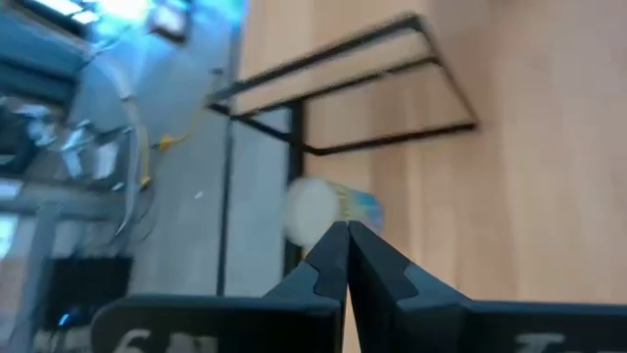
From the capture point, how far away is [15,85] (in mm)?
3552

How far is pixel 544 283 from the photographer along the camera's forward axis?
0.868 ft

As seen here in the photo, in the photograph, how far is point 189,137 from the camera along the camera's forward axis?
2256 millimetres

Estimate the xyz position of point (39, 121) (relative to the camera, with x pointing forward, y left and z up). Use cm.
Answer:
(304.3, 268.3, 57.2)

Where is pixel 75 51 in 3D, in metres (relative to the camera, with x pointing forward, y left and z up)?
(3.933, 3.012, 1.612)

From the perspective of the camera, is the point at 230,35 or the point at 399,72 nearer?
the point at 399,72

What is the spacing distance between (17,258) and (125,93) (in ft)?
5.487

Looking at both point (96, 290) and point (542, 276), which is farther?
point (96, 290)

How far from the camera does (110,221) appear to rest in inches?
105.82

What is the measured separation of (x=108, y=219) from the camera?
2.699m

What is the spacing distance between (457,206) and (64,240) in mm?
3024

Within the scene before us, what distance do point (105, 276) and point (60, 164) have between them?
1731 millimetres

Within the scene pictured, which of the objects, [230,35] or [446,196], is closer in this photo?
[446,196]

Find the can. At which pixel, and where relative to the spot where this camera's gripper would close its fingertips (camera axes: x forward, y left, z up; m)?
[328,207], offset (0.188, -0.002, -0.006)

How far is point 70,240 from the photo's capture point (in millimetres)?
2473

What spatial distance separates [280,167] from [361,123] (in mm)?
1277

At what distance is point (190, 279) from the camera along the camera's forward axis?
1.930 metres

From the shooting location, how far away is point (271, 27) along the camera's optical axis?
1.018ft
